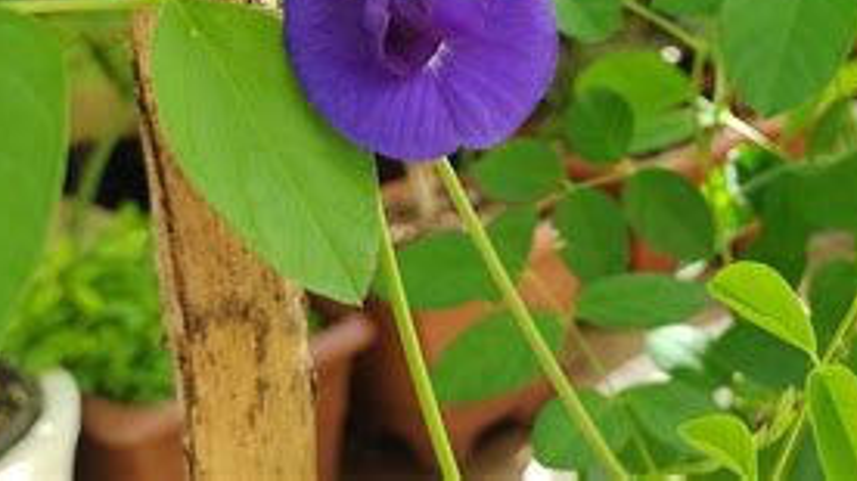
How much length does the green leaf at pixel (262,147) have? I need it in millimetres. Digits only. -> 51
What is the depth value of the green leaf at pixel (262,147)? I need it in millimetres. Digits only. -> 343
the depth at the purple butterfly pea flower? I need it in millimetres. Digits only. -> 363
